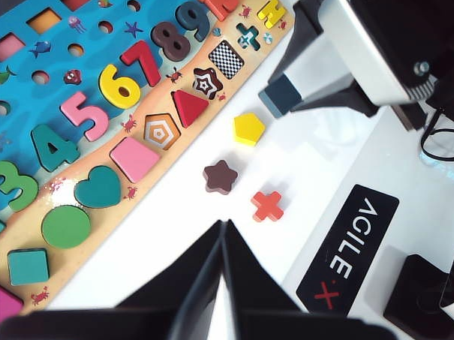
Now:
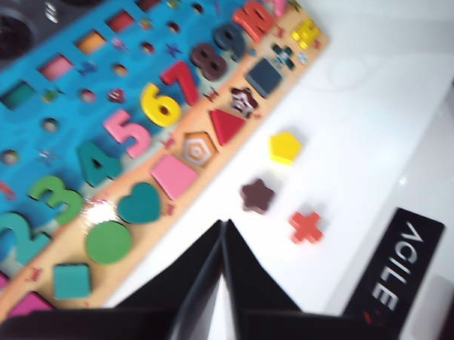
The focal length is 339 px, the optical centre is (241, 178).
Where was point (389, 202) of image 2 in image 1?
[347, 179]
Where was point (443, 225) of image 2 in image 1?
[397, 200]
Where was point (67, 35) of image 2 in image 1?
[20, 13]
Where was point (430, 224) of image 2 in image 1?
[386, 199]
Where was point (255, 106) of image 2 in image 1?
[219, 88]
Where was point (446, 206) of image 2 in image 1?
[402, 183]
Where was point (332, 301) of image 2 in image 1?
[292, 272]
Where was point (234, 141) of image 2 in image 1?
[198, 123]
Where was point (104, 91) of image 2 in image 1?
[60, 73]
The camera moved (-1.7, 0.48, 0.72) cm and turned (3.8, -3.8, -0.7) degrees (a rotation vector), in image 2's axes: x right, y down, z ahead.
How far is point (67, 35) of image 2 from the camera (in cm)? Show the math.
Same point in image 1: (20, 13)
Lens distortion: small
Corrected for the turn = (20, 13) rotated by (-3.8, 3.8, 0.7) degrees = (58, 43)
Parallax in x = 58 - 67 = -9 px, too small to triangulate
Depth by eye ≈ 37.0 cm
